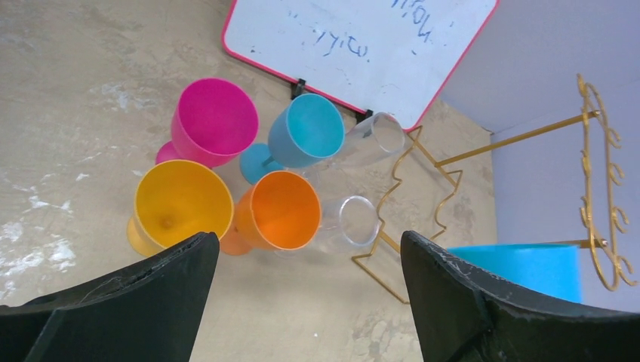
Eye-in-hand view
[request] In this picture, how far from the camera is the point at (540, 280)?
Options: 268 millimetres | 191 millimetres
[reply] 191 millimetres
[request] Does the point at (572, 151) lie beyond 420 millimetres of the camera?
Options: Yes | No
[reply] Yes
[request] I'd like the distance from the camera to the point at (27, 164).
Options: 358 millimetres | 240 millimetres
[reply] 358 millimetres
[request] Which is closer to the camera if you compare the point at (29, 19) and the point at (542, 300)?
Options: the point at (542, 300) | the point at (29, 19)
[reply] the point at (542, 300)
